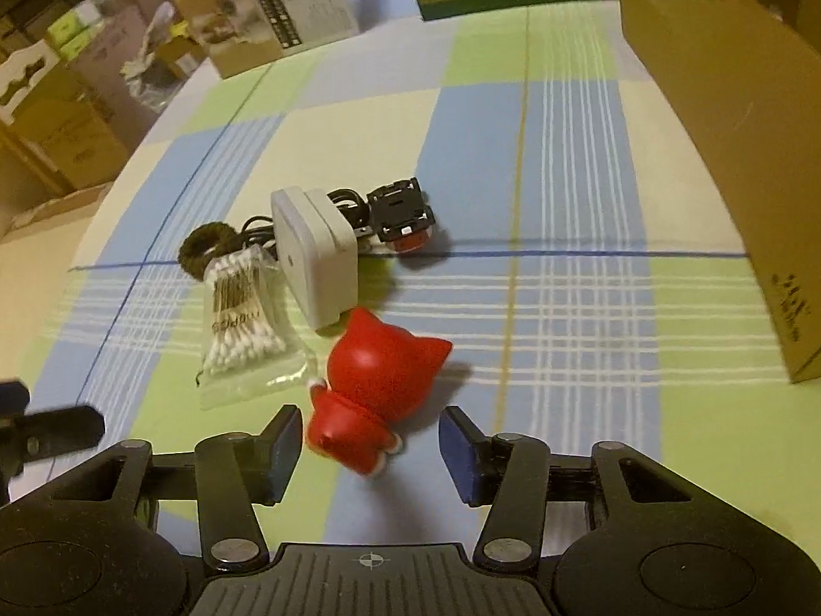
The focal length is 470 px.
The vertical direction in the picture that takes the cardboard box @ (718, 56) to the red cat-eared figurine is down.
Horizontal move in the image needed to bring the cardboard box @ (718, 56) to the red cat-eared figurine: left.
